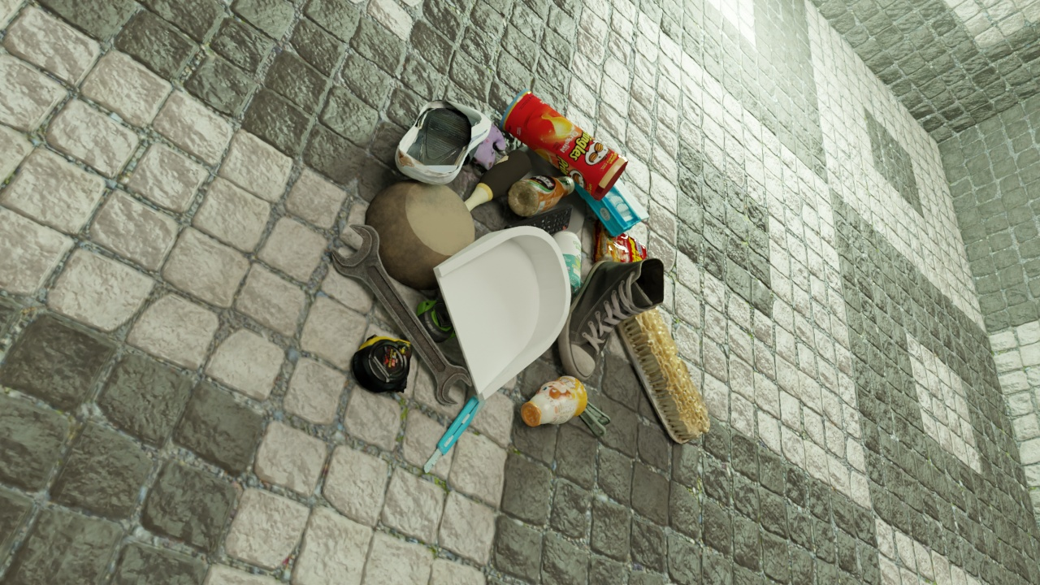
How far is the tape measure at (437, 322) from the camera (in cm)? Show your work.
Edges: (424, 300), (444, 341)
Actual size: about 6.3 cm
Size in pixels = sqrt((444 - 424)^2 + (341 - 300)^2) = 46 px
Focal length: about 750 px
Depth = focal length * actual size / size in pixels = 750 * 6.3 / 46 = 102.7 cm
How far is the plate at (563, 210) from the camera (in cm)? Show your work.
Edges: (525, 147), (525, 225)
Actual size: about 13.6 cm
Size in pixels = 225 - 147 = 78 px
Depth = focal length * actual size / size in pixels = 750 * 13.6 / 78 = 130.8 cm
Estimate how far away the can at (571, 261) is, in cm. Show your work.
Edges: (559, 231), (579, 289)
Actual size: about 10.1 cm
Size in pixels = sqrt((579 - 559)^2 + (289 - 231)^2) = 61 px
Depth = focal length * actual size / size in pixels = 750 * 10.1 / 61 = 124.2 cm
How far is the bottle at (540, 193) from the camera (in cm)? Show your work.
Edges: (508, 204), (573, 181)
Actual size: about 11.6 cm
Size in pixels = sqrt((573 - 508)^2 + (204 - 181)^2) = 69 px
Depth = focal length * actual size / size in pixels = 750 * 11.6 / 69 = 126.1 cm
